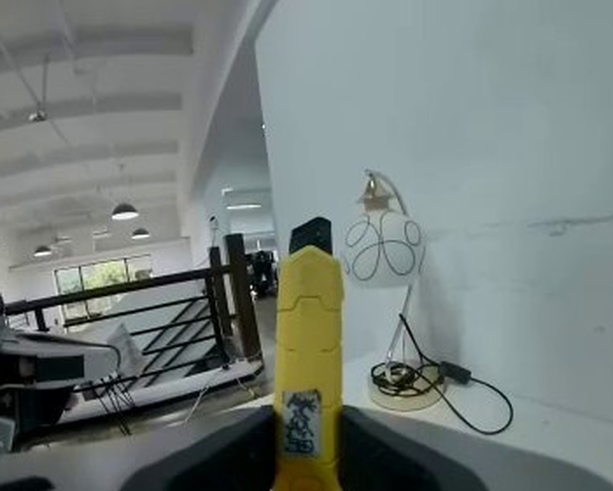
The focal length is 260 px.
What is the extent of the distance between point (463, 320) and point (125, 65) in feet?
14.24

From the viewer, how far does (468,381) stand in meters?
0.40

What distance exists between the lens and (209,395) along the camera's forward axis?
1.99m

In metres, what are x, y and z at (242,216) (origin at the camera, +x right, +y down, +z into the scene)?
(-1.241, -0.574, 5.086)

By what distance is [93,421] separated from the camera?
1553mm

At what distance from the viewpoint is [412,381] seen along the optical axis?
43.2 centimetres

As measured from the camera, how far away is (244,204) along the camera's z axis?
15.991 feet

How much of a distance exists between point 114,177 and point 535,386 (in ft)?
23.42

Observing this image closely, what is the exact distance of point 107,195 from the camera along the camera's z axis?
5470mm

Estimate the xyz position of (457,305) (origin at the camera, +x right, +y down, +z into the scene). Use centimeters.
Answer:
(29.1, 11.1, 45.4)

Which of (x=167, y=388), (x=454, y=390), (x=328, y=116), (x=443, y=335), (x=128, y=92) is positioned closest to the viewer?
(x=454, y=390)

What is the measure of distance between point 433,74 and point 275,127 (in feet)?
2.48

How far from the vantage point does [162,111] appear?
3892 millimetres

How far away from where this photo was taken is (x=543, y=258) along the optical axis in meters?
0.32

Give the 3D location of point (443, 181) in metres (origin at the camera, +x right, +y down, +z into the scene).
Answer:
(0.256, -0.124, 0.461)

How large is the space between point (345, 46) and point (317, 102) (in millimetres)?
190

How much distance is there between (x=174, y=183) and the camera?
5898mm

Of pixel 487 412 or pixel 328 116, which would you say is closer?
pixel 487 412

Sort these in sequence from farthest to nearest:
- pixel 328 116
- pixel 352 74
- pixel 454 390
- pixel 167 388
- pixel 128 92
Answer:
1. pixel 128 92
2. pixel 167 388
3. pixel 328 116
4. pixel 352 74
5. pixel 454 390

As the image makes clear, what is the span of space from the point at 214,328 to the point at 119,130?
4.29 m

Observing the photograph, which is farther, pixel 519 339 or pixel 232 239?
pixel 232 239

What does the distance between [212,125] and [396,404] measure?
89.91 inches

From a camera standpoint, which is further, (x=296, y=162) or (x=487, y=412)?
(x=296, y=162)
